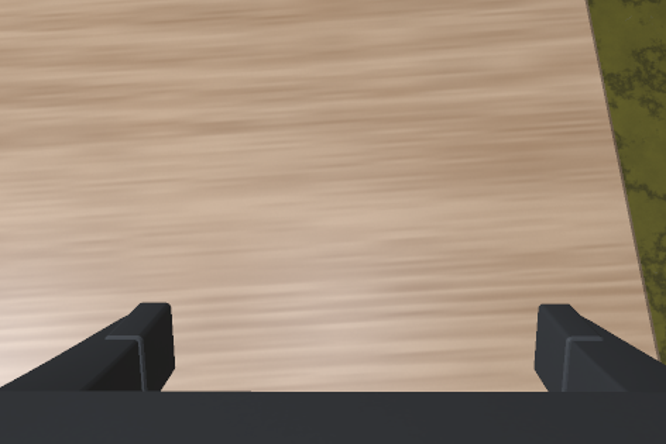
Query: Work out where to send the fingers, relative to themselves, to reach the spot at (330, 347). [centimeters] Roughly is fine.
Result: 1 cm left, then 2 cm down, then 3 cm forward
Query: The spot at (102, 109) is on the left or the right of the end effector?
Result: Left
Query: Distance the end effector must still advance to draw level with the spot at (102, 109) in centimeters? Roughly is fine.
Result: 7 cm
